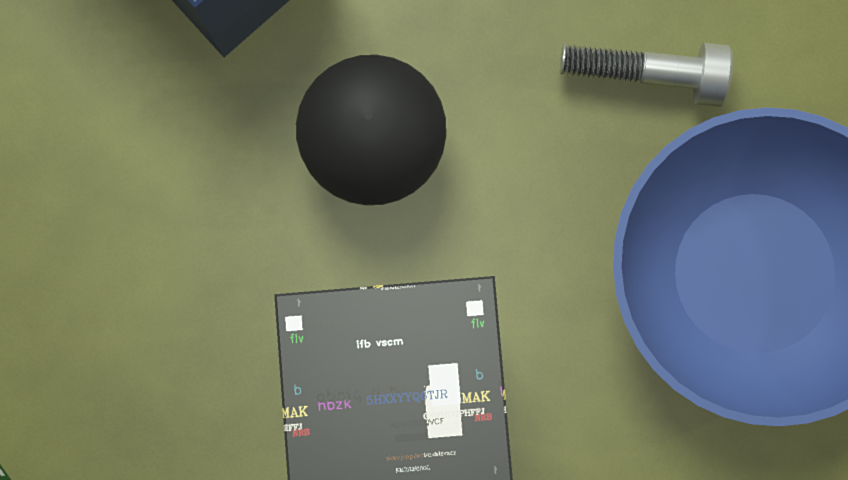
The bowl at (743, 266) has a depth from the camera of 57.4 centimeters.
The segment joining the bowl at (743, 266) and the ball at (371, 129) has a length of 15.0 centimeters.
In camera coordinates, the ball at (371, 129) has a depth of 53.0 centimeters.
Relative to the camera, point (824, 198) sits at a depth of 57.1 centimeters.
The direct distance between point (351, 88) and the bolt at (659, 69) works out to 11.7 centimeters.
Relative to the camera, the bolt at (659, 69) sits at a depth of 56.9 centimeters.
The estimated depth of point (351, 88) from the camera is 53.4 centimeters.
